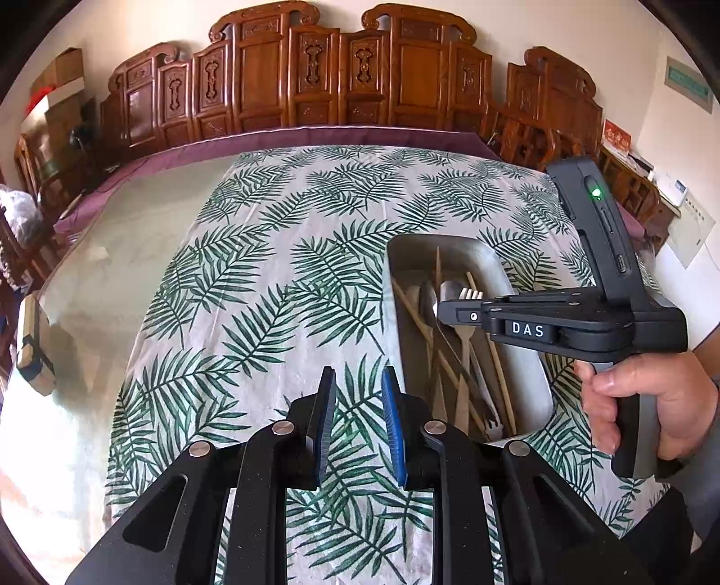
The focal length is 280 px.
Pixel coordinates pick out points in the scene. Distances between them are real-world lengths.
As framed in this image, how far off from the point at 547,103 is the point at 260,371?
1.633 metres

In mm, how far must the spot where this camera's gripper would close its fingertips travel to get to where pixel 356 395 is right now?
103

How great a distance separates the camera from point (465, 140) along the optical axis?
959mm

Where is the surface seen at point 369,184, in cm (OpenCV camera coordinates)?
(1.6, -20.9, 44.3)

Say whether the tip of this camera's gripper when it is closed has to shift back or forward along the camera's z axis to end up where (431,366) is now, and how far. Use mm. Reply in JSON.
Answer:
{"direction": "forward", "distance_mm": 104}

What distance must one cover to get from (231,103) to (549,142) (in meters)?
1.282

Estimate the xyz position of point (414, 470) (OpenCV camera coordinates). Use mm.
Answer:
(16, 47, 68)

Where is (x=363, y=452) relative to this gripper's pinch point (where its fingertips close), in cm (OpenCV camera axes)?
(0.3, 8.0, 6.5)

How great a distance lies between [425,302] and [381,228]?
140 millimetres

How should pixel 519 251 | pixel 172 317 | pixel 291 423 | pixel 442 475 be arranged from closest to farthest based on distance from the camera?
pixel 442 475, pixel 291 423, pixel 172 317, pixel 519 251

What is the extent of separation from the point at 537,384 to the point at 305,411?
194 mm

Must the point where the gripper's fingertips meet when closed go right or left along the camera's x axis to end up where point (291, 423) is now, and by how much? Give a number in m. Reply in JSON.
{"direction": "left", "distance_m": 0.022}

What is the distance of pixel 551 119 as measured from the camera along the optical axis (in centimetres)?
92.0

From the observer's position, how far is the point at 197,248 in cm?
33.3

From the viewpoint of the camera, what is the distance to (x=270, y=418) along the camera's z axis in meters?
0.208

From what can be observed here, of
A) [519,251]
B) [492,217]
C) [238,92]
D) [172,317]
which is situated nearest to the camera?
[172,317]

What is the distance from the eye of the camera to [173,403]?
0.674 ft

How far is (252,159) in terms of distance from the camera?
1.685 feet

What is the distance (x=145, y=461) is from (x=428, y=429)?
256 mm

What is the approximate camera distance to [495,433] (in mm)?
199

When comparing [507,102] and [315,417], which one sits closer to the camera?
[315,417]

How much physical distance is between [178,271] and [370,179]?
0.346 meters

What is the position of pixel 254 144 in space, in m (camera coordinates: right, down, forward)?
(-0.394, -0.608, 0.859)

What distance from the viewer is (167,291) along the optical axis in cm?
28.4

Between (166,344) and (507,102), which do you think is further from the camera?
(507,102)

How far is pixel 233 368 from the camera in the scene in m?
0.233
